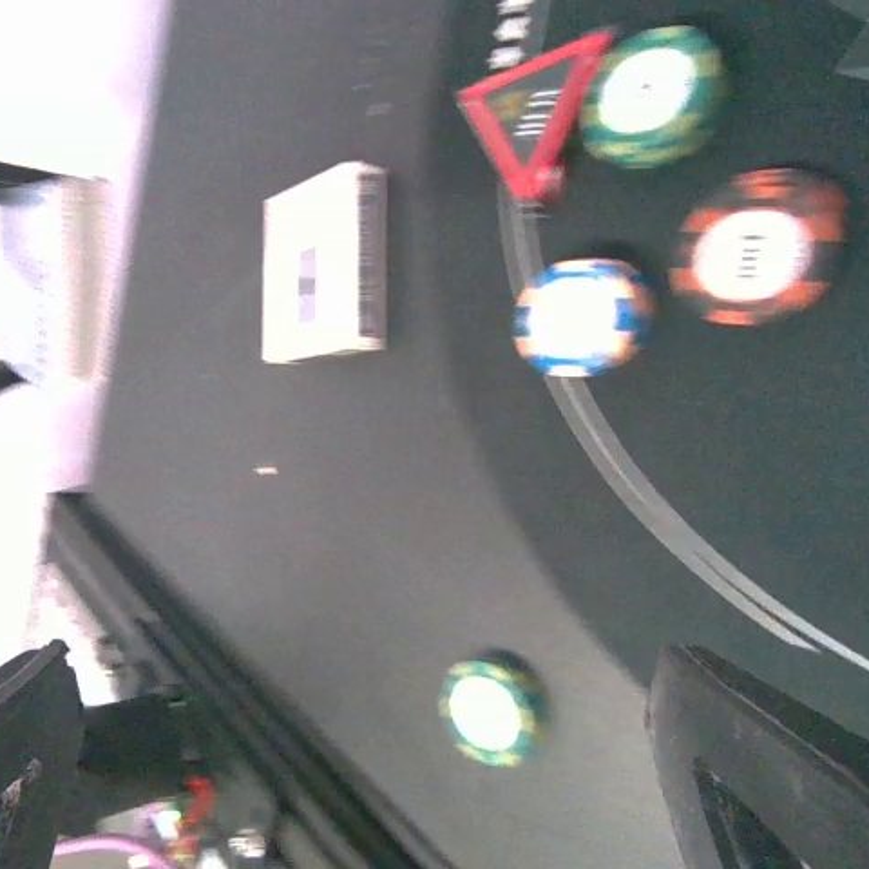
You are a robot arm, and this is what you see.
If the green chip at column 654, row 98 swapped spots with whatever lies at the centre of the frame, would the centre item head left or right? -> right
Which image half, left or right, should the arm drop a lid in so it shares a side with the green chip at column 654, row 98? -> right
